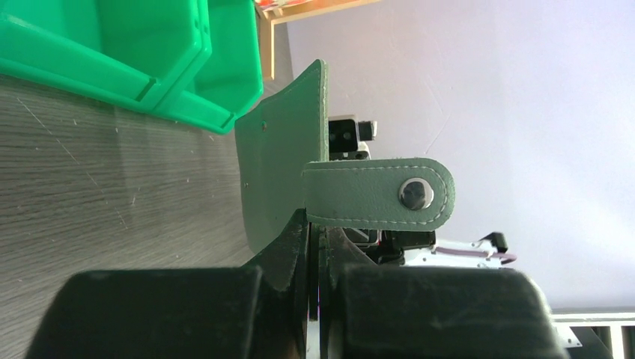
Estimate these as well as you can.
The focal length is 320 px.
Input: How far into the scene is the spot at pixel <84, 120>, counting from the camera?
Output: 22.2 cm
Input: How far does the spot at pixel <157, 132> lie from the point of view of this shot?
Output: 29.6 cm
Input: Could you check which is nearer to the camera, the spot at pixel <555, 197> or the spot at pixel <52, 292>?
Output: The spot at pixel <52, 292>
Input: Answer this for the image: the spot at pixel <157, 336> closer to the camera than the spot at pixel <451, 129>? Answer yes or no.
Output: Yes
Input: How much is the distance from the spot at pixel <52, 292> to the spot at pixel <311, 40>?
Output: 77.0 cm
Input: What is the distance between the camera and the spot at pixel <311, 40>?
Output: 81.6 cm
